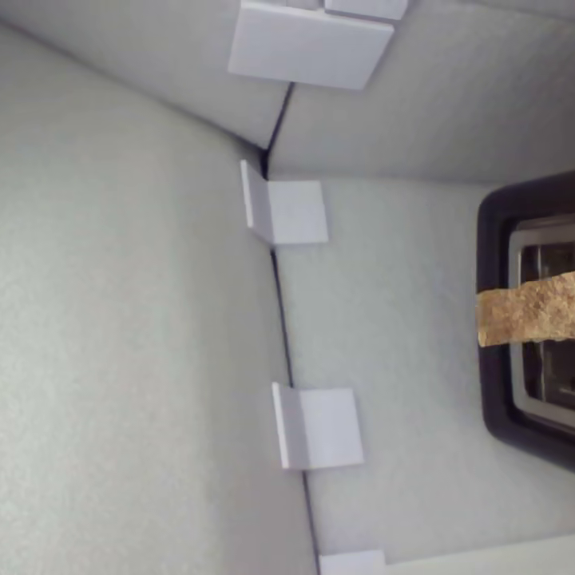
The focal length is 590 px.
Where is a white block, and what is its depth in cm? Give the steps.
Location: (309, 46)
Opposite edges: (234, 36), (381, 56)
Apparent size = √((381 − 234)² + (56 − 36)²) = 148 px
Physical size ≈ 13.4 cm
Depth = focal length × physical size / apparent size = 590 × 13.4 / 148 = 53.4 cm
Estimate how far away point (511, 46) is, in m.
0.550
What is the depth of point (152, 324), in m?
0.468
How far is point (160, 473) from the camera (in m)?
0.425
